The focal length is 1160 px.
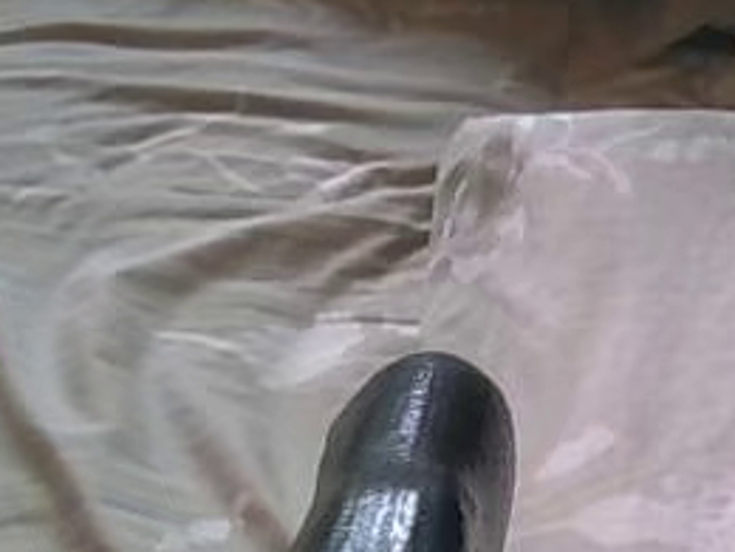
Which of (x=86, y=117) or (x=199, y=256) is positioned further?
(x=86, y=117)

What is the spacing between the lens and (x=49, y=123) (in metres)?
0.768

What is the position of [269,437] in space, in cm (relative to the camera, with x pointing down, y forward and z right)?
(7.5, 53.7, -4.4)

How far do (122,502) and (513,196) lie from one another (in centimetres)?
22.3

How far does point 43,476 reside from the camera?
20.75 inches

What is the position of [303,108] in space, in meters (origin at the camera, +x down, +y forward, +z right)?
(-0.106, 0.765, -0.038)

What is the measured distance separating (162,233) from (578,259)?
0.274 meters

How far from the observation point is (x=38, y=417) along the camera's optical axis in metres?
0.558

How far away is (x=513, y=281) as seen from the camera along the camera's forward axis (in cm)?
49.6

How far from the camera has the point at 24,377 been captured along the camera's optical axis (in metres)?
0.581

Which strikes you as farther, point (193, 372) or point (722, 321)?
point (193, 372)

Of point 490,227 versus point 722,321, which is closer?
point 722,321

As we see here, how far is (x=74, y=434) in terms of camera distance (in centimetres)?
54.5

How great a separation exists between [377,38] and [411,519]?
77.7cm

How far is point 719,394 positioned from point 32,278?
1.277 ft

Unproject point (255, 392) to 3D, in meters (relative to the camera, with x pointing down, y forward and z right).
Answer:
(0.057, 0.566, -0.052)

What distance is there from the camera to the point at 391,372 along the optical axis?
0.103 metres

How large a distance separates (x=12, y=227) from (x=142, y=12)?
24.7 centimetres

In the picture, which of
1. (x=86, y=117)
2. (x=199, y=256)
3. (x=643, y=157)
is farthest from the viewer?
(x=86, y=117)

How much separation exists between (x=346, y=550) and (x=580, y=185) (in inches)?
18.63

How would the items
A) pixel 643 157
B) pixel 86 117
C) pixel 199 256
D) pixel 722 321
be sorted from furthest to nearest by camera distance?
pixel 86 117
pixel 199 256
pixel 643 157
pixel 722 321

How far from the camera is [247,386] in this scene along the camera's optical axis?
0.570m

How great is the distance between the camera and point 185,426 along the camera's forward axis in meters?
0.546
